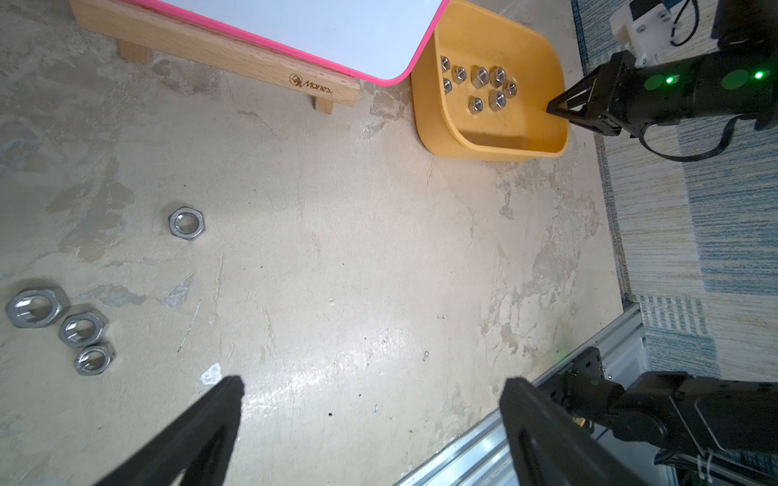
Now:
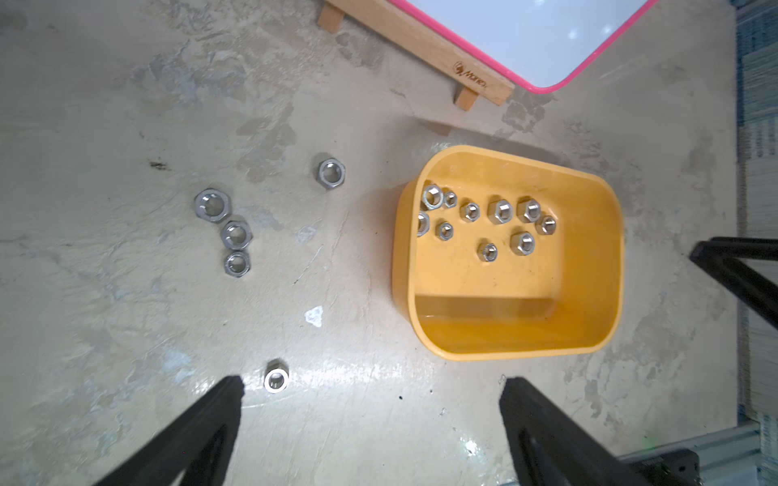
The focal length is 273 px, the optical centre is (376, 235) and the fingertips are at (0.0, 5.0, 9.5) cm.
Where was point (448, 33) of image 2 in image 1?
[273, 46]
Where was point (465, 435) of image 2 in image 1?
[403, 420]
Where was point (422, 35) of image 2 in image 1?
[241, 55]
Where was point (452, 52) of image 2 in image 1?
[282, 66]
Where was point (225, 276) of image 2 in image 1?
[83, 377]
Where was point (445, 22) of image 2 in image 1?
[263, 36]
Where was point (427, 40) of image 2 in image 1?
[249, 59]
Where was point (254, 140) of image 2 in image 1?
[75, 213]
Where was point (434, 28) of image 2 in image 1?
[254, 44]
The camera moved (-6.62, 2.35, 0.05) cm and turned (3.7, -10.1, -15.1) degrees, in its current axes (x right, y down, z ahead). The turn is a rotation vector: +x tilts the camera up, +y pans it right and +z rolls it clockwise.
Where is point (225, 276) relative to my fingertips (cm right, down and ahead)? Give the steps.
In image 1: (83, 377)
Lens distortion: small
Without the rotation = (83, 377) rotated by (-3.7, 10.1, 15.1) degrees = (142, 310)
Disparity in x = 142 − 225 = -83 px
Pixels from centre = 142 − 376 = -234 px
Depth = (focal length × move right − pixels from centre × move ahead) / disparity = (273 × (-6.62) − (-234) × 0.05) / (-83) = (-1807.26 − (-11.7)) / (-83) = -1795.56 / (-83) = 21.6 cm
Right of the camera ≈ -11.9 cm
Down from the camera ≈ 3.0 cm
Offset = (right, down, depth) − fingertips = (-11.9, 3.0, 21.6) − (0.0, 5.0, 9.5) = (-11.9, -2.0, 12.1) cm
Between the fingers? no
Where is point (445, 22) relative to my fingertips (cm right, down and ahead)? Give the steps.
In image 1: (263, 36)
Lens distortion: small
Without the rotation = (263, 36) rotated by (-3.7, 10.1, 15.1) degrees = (367, 54)
Disparity in x = 367 − 445 = -78 px
Pixels from centre = 367 − 376 = -9 px
Depth = (focal length × move right − pixels from centre × move ahead) / disparity = (273 × (-6.62) − (-9) × 0.05) / (-78) = (-1807.26 − (-0.45)) / (-78) = -1806.81 / (-78) = 23.2 cm
Right of the camera ≈ 5.9 cm
Down from the camera ≈ -17.0 cm
Offset = (right, down, depth) − fingertips = (5.9, -17.0, 23.2) − (0.0, 5.0, 9.5) = (5.9, -22.0, 13.7) cm
Between the fingers? no
